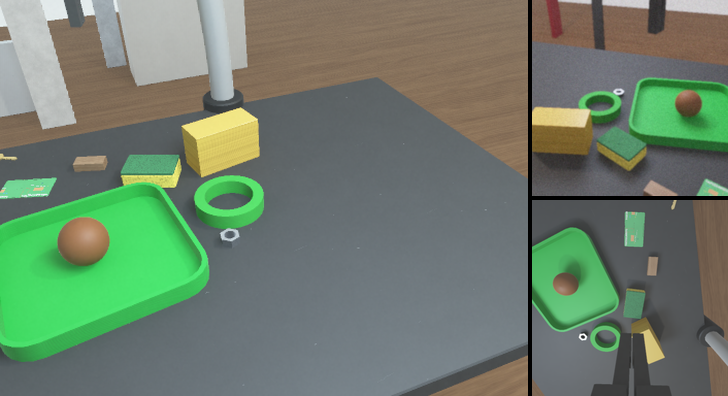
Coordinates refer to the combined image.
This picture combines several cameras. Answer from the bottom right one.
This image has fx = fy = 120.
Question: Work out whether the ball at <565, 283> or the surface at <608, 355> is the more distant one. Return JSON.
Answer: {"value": "surface at <608, 355>"}

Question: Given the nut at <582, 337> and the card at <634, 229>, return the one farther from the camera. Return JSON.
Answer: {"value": "nut"}

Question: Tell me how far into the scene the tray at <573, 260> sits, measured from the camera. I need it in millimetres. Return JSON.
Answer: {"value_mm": 369}

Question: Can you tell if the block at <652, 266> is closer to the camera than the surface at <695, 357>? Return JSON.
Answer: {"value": true}

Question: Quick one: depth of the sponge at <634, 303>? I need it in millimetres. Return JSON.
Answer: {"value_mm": 383}

